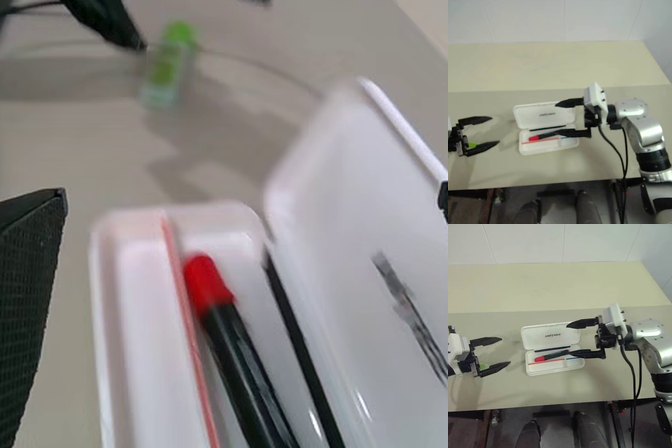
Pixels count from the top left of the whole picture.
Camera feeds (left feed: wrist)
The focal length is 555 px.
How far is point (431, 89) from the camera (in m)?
0.440
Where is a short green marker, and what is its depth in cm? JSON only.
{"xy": [168, 63], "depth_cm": 41.7}
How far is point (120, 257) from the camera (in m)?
0.283
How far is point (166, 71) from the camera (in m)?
0.412
